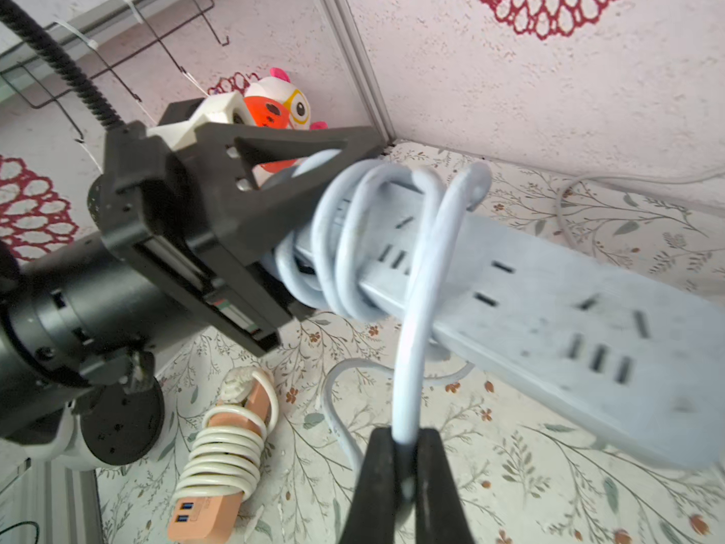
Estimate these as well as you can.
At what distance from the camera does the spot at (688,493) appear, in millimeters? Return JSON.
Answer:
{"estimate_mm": 238}
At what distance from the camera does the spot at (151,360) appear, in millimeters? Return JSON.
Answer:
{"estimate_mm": 154}
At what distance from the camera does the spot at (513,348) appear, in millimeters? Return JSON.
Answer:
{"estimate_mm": 93}
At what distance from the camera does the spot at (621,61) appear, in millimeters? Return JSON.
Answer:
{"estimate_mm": 346}
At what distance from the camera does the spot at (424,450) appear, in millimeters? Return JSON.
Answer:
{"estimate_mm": 83}
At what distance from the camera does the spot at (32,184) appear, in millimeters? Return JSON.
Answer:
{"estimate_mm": 491}
